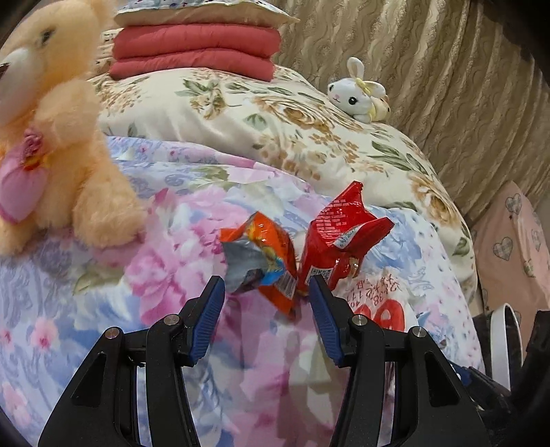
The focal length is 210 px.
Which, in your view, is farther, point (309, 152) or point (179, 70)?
point (179, 70)

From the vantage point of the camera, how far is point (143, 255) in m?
0.137

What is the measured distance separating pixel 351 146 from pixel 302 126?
0.111m

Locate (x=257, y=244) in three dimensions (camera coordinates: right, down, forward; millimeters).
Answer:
(-4, 10, 111)

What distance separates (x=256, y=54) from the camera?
503 mm

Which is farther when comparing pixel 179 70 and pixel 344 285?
pixel 179 70

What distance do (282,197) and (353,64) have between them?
0.603m

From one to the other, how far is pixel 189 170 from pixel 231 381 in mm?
205

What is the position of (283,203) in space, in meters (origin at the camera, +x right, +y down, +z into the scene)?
(0.019, -0.024, 0.219)

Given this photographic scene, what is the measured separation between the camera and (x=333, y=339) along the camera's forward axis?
0.072 metres

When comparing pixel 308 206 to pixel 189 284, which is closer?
pixel 189 284

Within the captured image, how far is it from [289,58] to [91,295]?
148.6cm

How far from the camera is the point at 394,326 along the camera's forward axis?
88 mm

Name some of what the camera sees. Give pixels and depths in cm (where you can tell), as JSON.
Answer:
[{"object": "curtain", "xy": [447, 79]}, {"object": "floral quilt", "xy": [165, 220], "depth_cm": 16.5}, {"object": "peach teddy bear", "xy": [58, 155]}, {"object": "orange snack wrapper", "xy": [266, 260], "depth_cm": 11.4}, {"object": "white bunny plush", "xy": [358, 93], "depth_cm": 50.1}, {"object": "rose-print duvet", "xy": [275, 117], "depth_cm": 34.1}]

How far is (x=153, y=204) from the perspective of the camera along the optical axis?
0.173 metres

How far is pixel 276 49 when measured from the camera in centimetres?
51.6

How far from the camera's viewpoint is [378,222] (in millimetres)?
114

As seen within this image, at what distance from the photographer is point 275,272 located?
0.116 meters
